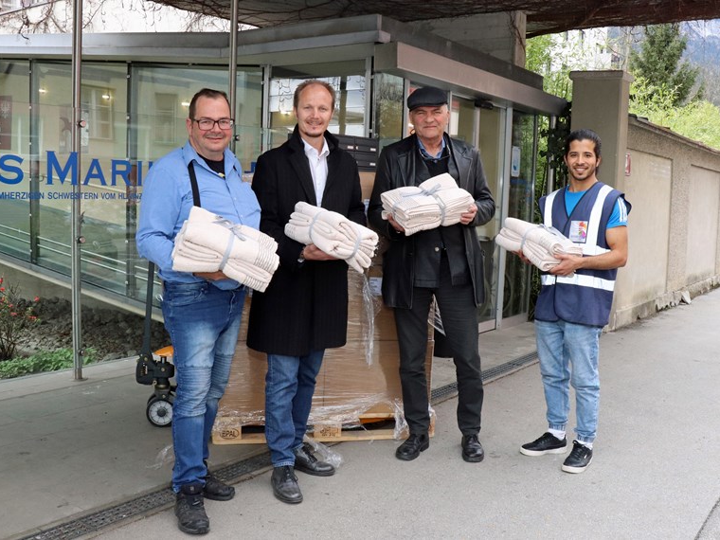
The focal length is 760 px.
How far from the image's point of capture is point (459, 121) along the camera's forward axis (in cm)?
740

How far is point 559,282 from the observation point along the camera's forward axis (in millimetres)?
4000

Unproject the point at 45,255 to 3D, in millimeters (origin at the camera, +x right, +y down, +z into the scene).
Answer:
(-2716, -127, 6417)

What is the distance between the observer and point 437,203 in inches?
147

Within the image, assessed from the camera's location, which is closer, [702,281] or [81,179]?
[81,179]

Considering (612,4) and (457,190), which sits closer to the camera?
(457,190)

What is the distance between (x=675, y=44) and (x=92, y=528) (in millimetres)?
36728

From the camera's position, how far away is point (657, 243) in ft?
31.1

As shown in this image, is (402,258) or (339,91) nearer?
(402,258)

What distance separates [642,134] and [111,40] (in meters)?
5.89

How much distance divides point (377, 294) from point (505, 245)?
31.6 inches

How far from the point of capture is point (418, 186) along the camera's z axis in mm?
3998

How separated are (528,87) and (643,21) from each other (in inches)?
69.2

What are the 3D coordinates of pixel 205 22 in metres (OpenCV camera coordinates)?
(-2.17, -3.46, 10.48)

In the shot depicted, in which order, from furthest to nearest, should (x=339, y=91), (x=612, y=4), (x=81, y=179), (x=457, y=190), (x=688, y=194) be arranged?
(x=688, y=194) > (x=612, y=4) > (x=339, y=91) > (x=81, y=179) > (x=457, y=190)

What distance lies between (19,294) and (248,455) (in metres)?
4.62

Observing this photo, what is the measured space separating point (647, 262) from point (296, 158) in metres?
6.77

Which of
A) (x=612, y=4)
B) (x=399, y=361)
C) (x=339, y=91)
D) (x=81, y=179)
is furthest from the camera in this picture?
(x=612, y=4)

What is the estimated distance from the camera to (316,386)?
4330mm

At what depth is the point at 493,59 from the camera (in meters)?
7.36

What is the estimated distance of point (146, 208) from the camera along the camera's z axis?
300 centimetres

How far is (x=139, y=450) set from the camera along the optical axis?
399cm

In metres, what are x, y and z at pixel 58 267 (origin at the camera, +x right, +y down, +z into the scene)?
(-2.66, -0.02, 6.56)
